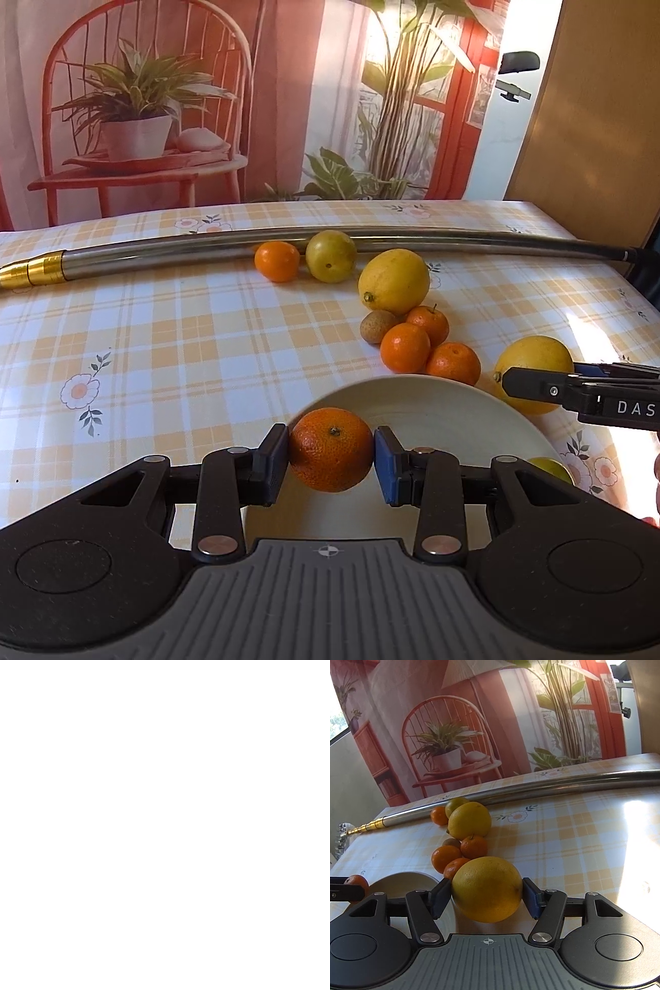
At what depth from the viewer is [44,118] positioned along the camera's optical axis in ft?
1.573

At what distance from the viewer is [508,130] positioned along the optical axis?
1.036 metres

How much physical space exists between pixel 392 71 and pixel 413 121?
0.117 meters

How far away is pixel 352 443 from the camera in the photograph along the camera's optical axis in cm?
13.4

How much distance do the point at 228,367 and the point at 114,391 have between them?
0.274ft

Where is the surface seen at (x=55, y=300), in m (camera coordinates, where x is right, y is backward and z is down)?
(-0.249, -0.279, -0.029)

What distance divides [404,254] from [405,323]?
0.060 m

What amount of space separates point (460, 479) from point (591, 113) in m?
0.746

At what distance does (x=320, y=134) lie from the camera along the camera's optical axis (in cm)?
68.1

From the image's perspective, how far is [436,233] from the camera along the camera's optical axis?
1.300 ft

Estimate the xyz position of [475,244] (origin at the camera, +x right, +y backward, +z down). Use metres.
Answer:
(0.169, -0.413, -0.100)

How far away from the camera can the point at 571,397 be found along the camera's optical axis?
176mm

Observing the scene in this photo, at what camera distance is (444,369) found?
0.820ft

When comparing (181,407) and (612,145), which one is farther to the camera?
(612,145)

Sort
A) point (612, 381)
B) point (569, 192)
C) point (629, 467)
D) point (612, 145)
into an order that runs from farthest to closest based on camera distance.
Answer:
point (569, 192) > point (612, 145) > point (629, 467) > point (612, 381)

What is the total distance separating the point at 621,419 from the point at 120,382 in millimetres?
303

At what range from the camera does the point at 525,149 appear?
612 millimetres

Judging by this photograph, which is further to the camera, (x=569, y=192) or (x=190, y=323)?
(x=569, y=192)

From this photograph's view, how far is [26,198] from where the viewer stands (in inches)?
22.32

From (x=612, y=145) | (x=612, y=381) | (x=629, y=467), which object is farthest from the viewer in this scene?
(x=612, y=145)

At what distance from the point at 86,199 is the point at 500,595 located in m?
0.846

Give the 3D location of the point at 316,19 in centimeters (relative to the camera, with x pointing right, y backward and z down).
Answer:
(-2.4, -50.6, -55.2)

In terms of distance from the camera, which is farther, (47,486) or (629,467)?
(629,467)
